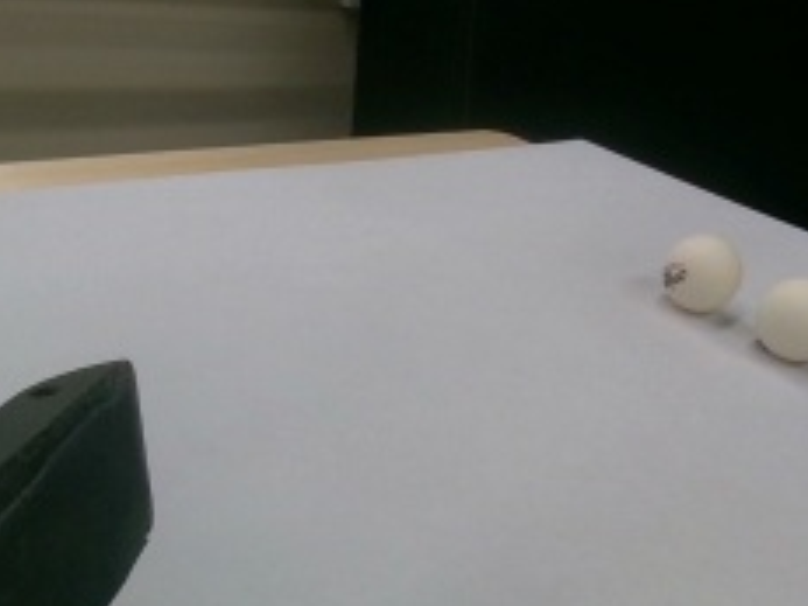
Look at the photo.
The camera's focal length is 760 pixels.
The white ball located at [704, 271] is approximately 36mm in width.
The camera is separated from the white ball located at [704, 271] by 378mm.
